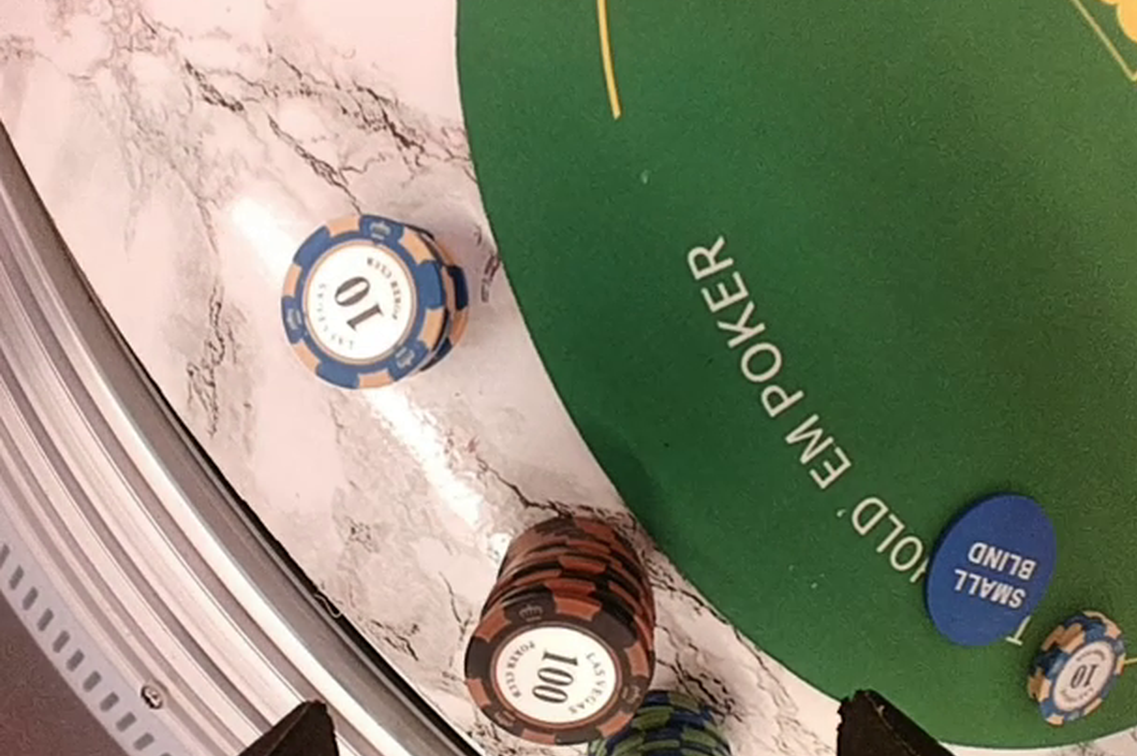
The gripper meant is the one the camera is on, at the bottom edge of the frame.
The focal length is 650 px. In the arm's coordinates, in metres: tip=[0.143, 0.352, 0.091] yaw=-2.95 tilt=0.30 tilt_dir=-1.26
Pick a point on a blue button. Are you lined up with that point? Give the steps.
Blue button: pixel (997, 556)
Where the gripper would land: (595, 643)
Gap right in the image ≈ 0.118 m
Gap up in the image ≈ -0.001 m
Image right, in the arm's axes = (cos(yaw), sin(yaw)) = (cos(-2.95), sin(-2.95)) = (-0.982, -0.190)
Image up, in the arm's axes = (-sin(yaw), cos(yaw)) = (0.190, -0.982)
Move = gap right × image right + gap up × image up = 0.118 × (-0.982, -0.190) + (-0.001) × (0.190, -0.982) = (-0.116, -0.021) m
New position = tip + move = (0.143, 0.352) + (-0.116, -0.021) = (0.027, 0.331) m
Distance to move = √((-0.116)² + (-0.021)²) = 0.118 m
Lined up (within 0.02 m)? 0.118 ≥ 0.02, so no
